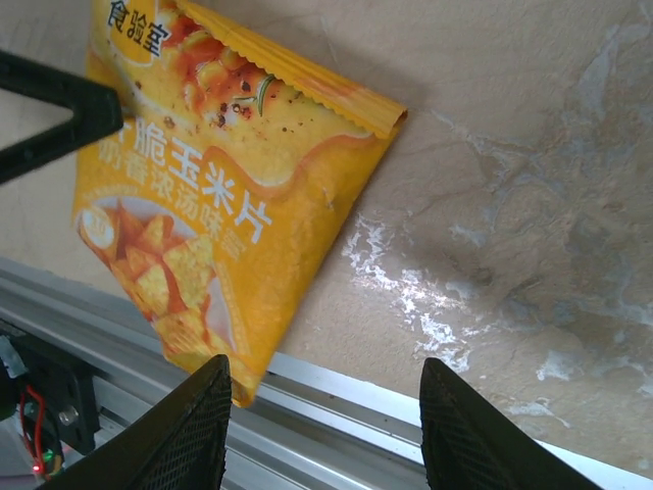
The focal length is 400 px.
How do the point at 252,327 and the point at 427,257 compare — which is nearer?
the point at 427,257

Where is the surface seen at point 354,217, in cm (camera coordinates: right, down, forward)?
(1.0, -0.8, 13.7)

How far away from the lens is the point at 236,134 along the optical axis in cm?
13.1

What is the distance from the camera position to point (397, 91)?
0.392 ft

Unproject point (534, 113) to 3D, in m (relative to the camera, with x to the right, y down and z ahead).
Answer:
(0.054, -0.033, 0.103)

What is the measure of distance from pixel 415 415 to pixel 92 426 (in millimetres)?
233

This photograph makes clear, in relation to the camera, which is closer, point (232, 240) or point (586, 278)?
point (586, 278)

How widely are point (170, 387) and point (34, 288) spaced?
0.499 ft

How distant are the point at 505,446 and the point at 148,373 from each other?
219mm

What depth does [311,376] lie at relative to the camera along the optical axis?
173 mm

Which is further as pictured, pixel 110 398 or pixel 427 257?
pixel 110 398

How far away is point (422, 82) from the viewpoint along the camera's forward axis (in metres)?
0.115

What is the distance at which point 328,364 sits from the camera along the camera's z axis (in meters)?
0.158

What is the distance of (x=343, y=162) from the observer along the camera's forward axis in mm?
120

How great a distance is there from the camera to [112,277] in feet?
0.730

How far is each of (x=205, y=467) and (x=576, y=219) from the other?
10.6cm

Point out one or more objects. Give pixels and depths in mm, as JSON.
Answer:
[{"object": "bag", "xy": [204, 184], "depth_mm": 147}]

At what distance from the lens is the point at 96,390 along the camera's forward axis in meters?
0.267
